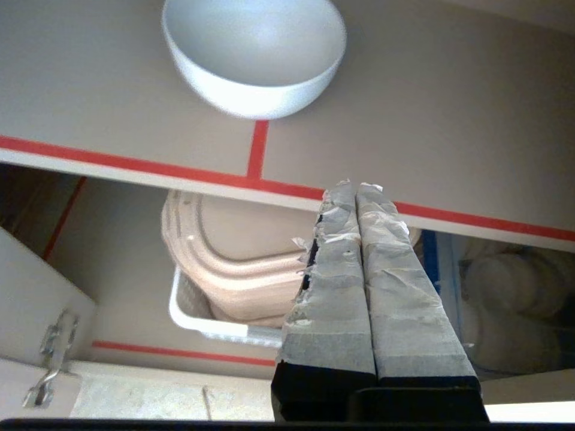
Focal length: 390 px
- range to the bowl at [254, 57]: 298mm.
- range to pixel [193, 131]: 281mm.
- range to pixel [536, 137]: 325mm.
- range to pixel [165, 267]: 658mm.
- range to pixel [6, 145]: 259mm.
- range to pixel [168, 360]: 589mm.
